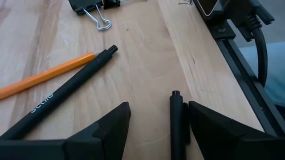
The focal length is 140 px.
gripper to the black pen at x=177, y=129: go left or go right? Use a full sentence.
To bring the tool in line with the black pen at x=177, y=129, nudge it right.
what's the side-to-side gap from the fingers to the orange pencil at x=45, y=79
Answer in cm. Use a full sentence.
In the left-right direction, the orange pencil at x=45, y=79 is displaced from the claw by 8.1 centimetres to the left.
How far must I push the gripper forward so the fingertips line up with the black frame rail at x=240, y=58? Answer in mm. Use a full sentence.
The fingertips would draw level with the black frame rail at x=240, y=58 after a forward move of 12 millimetres.
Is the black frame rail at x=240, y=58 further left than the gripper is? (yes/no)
No
